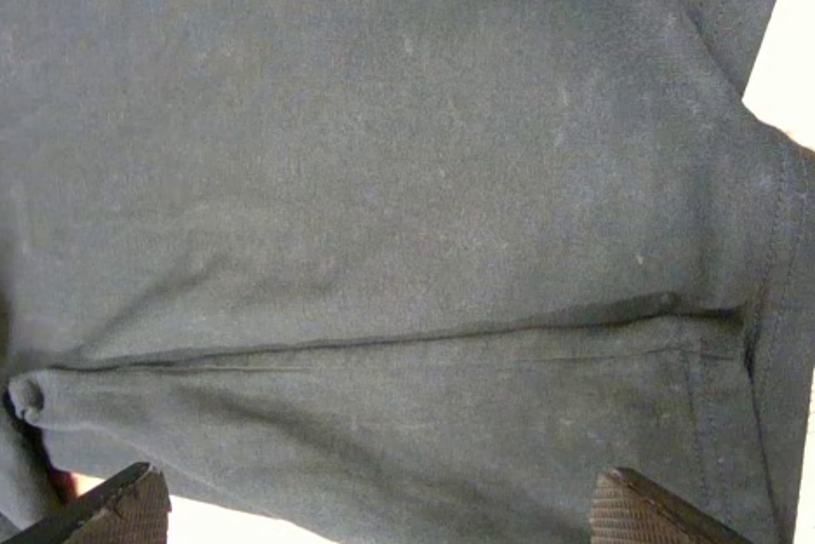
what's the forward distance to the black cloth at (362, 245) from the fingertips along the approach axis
0.150 metres

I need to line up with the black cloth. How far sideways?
0.008 metres to the left

